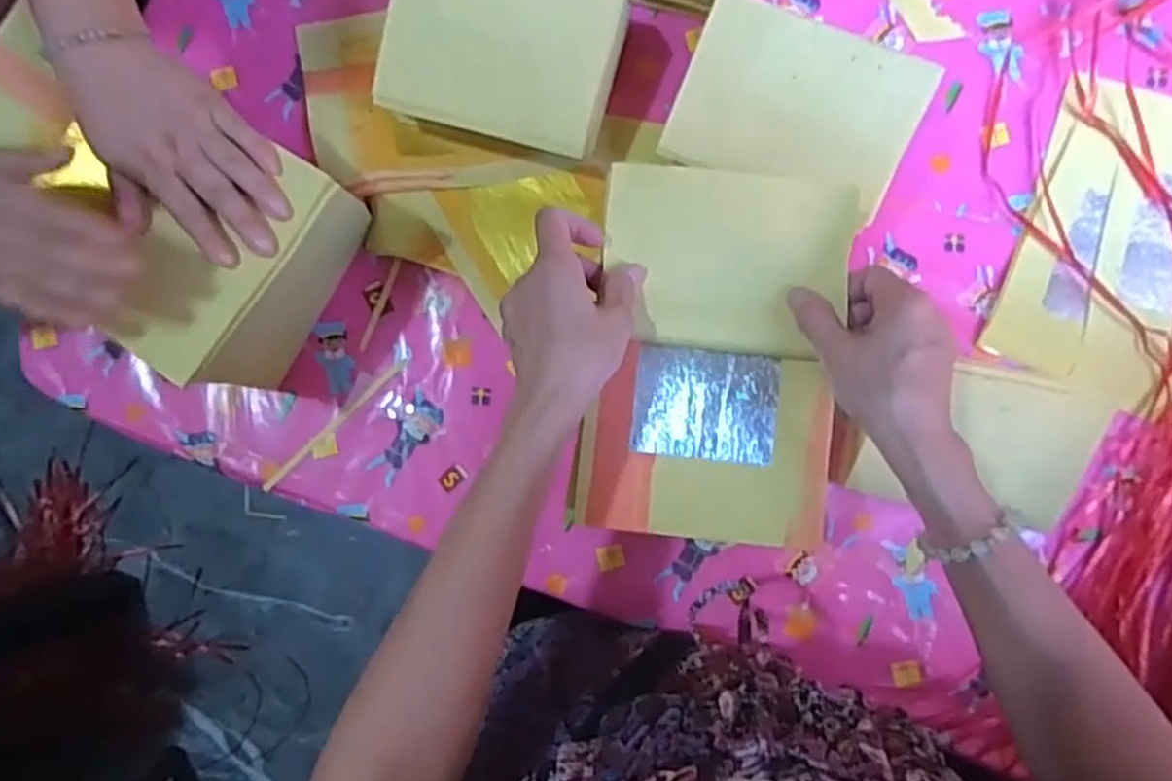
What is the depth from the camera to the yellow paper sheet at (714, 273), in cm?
49.7
